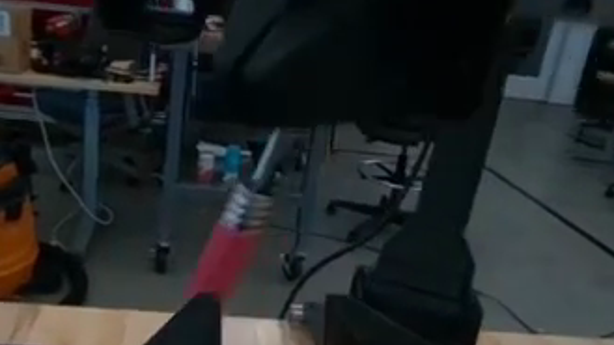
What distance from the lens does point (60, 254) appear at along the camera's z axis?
2.120 metres

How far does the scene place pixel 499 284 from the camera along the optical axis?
271.8 centimetres

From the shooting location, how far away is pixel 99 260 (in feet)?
7.712

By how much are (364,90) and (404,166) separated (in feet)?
11.044

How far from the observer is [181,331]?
0.273 feet

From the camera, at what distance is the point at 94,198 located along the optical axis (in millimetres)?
2564

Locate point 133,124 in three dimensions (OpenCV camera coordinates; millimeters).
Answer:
(-976, -271, 3325)

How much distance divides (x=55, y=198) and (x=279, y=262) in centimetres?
110.1

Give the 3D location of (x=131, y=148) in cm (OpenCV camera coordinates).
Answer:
(-99.4, -13.7, 334.4)

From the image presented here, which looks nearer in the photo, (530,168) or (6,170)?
(6,170)

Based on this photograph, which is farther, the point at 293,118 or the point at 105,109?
the point at 105,109

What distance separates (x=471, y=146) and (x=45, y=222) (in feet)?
7.708

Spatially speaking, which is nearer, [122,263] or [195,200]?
[122,263]

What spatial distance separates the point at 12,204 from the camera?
6.168ft

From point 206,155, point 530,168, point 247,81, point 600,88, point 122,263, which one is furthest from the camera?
point 530,168

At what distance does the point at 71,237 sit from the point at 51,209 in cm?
31.0

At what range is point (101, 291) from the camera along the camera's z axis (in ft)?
6.947

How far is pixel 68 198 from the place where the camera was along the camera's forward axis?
2744 mm

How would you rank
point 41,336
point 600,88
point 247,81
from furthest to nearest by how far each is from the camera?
point 41,336 → point 600,88 → point 247,81

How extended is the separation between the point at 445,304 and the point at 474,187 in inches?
3.71

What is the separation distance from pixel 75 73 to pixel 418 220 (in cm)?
209.4

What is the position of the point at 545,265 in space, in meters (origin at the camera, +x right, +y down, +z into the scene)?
(1.122, 0.451, 2.994)

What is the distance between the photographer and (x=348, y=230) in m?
2.945
